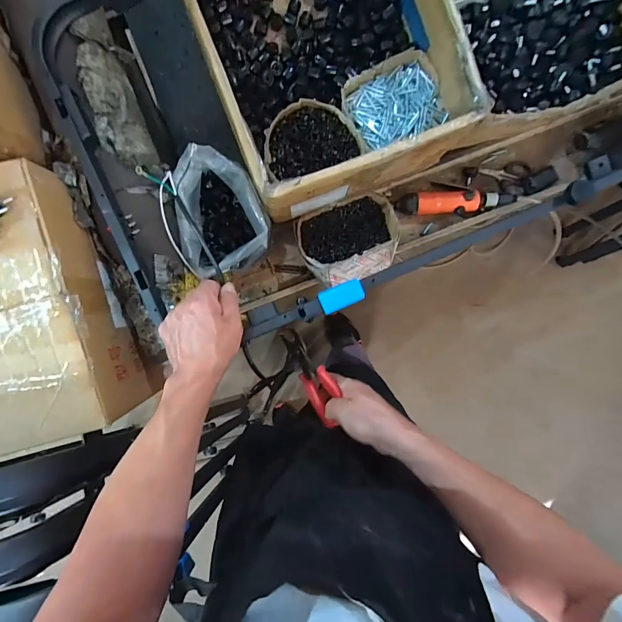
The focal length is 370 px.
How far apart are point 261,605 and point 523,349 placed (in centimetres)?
157.1

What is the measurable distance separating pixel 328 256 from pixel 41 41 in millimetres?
488

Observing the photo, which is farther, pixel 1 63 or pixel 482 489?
pixel 1 63

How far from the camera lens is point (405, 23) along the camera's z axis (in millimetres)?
643

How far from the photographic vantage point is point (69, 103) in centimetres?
46.6

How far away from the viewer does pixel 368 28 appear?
0.649 meters

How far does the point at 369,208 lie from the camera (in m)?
0.682

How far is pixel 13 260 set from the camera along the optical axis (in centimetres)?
43.6

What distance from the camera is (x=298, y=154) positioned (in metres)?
0.628

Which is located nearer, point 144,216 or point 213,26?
point 144,216

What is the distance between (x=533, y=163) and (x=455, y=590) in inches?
30.82

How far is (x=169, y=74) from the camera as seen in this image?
695mm

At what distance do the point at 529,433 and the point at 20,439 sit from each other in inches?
73.15

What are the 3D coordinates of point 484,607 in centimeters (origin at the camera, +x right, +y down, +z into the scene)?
(12.4, 21.3, 26.2)

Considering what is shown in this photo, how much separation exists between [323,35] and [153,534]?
78.6 cm

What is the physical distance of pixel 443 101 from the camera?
61.2 centimetres

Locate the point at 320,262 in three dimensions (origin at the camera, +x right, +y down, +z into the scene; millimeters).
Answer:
(15, -84, 640)

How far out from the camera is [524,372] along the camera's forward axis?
1.587 metres

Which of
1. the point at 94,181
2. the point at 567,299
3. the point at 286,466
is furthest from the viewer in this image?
the point at 567,299

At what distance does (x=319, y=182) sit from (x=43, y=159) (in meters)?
0.399

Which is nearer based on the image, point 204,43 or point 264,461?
point 204,43

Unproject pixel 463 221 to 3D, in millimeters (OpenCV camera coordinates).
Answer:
(294, -172, 721)

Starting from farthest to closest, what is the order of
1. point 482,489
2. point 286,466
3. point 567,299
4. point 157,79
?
point 567,299, point 157,79, point 286,466, point 482,489
